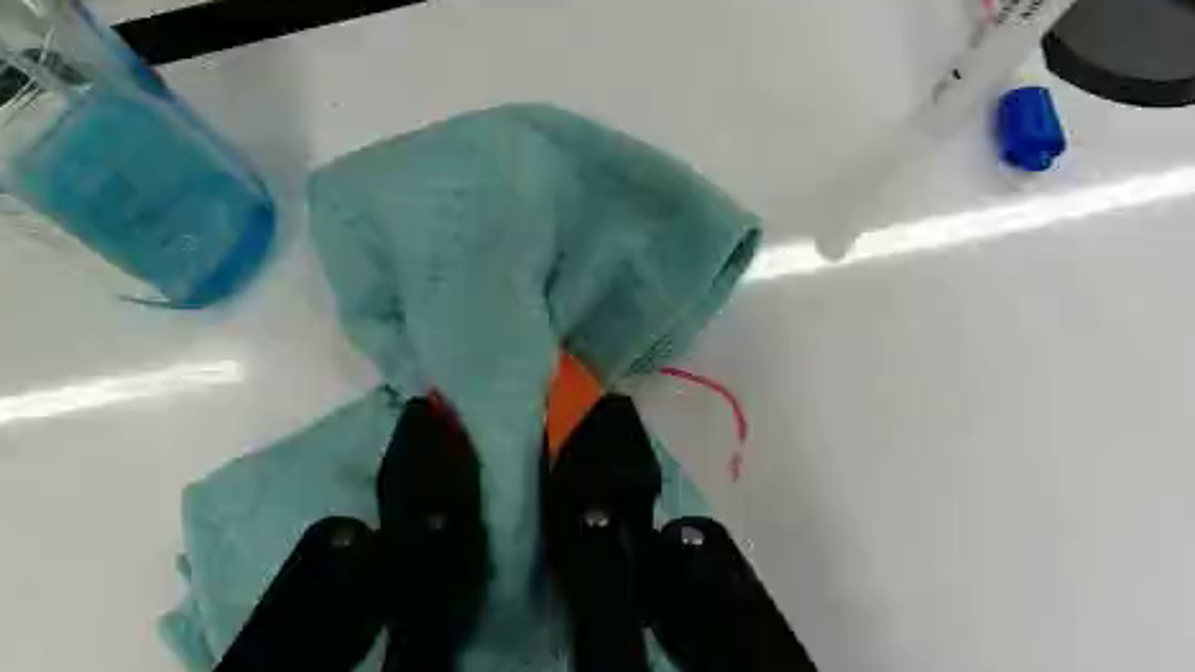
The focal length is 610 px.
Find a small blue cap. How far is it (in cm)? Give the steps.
Pixel: (1030, 129)
Edges: (1013, 91), (1041, 173)
Span in pixels = √((1041 − 1013)² + (173 − 91)²) = 87 px
True span ≈ 3.1 cm
Distance from the camera = focal length × true span / span in pixels = 610 × 3.1 / 87 = 21.7 cm
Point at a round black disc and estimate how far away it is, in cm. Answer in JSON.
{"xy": [1147, 34], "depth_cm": 23.5}
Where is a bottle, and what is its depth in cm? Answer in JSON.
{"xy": [144, 177], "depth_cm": 17.8}
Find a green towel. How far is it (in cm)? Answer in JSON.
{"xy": [529, 215], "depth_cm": 14.2}
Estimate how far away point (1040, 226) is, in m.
0.214
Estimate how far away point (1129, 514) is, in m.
0.177
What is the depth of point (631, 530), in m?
0.126
